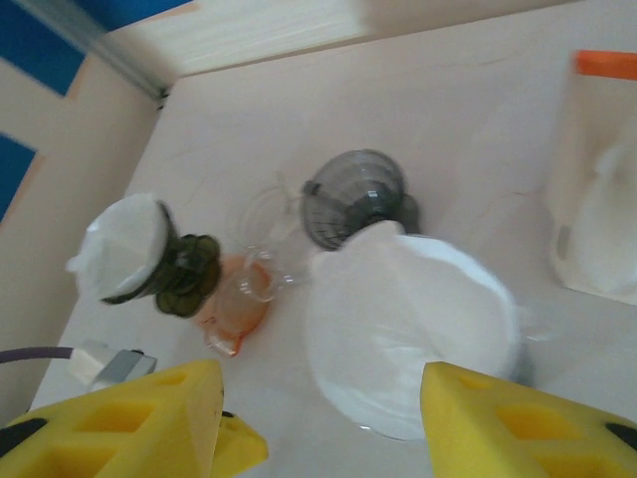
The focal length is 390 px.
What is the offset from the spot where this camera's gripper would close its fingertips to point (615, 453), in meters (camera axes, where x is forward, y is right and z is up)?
(-0.038, 0.041, 0.003)

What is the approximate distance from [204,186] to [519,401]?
0.597 meters

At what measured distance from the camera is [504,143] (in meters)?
0.395

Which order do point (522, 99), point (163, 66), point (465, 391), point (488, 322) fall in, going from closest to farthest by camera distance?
point (465, 391) → point (488, 322) → point (522, 99) → point (163, 66)

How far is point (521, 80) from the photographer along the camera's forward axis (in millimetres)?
412

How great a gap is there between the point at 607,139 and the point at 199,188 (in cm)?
52.7

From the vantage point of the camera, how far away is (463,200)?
396 millimetres

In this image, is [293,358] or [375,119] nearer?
[293,358]

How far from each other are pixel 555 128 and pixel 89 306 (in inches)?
27.97

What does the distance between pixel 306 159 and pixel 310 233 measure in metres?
0.185

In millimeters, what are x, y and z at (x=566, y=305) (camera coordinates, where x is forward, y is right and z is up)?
(319, 206, -54)

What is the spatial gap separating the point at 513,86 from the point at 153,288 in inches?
16.38

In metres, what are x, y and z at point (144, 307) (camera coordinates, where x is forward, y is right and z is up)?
(0.581, -0.256, -0.102)

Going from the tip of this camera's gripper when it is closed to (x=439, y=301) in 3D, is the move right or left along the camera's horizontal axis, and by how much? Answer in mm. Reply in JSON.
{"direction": "right", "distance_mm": 58}

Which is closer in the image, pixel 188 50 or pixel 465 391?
pixel 465 391

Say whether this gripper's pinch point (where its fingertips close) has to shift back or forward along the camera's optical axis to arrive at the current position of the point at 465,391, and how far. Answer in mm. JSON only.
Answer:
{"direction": "back", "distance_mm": 20}

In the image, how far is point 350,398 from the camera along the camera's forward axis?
191 millimetres

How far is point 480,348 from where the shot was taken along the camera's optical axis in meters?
0.172

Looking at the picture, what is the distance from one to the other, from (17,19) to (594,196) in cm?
84.0

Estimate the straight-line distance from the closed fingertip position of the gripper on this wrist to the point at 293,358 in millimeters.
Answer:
348

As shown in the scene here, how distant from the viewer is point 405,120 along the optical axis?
46.7 centimetres

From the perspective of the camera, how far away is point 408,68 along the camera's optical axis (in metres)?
0.495

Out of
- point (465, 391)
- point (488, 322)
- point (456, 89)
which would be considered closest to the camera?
point (465, 391)

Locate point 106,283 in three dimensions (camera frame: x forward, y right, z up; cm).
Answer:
(35.1, -19.0, -4.0)

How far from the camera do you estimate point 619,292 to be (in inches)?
11.53

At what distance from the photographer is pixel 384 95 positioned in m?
0.498

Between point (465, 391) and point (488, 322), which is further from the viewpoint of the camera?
point (488, 322)
